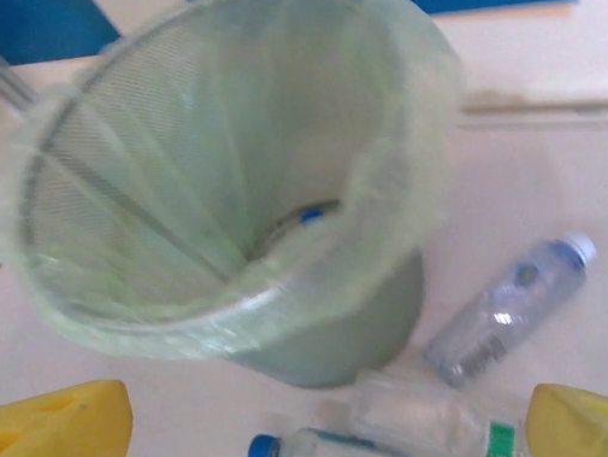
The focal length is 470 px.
depth of pixel (27, 145): 33.7 centimetres
depth of pixel (480, 355): 39.7 centimetres
depth of pixel (213, 77): 42.3 centimetres
